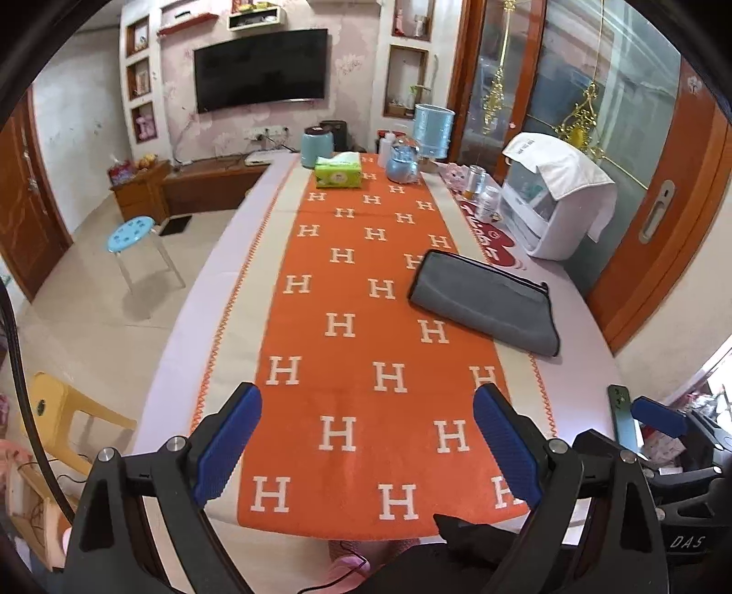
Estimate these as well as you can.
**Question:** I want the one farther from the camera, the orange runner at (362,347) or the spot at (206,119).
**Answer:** The spot at (206,119)

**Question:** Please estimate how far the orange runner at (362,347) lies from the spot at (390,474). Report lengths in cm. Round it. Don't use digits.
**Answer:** Nineteen centimetres

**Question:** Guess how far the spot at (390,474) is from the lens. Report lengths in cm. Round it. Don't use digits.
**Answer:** Thirty centimetres

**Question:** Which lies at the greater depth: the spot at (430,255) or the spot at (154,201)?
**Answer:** The spot at (154,201)

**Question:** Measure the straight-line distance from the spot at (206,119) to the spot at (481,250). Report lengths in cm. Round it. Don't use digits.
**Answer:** Two hundred forty-nine centimetres

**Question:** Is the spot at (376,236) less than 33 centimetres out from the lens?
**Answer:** No

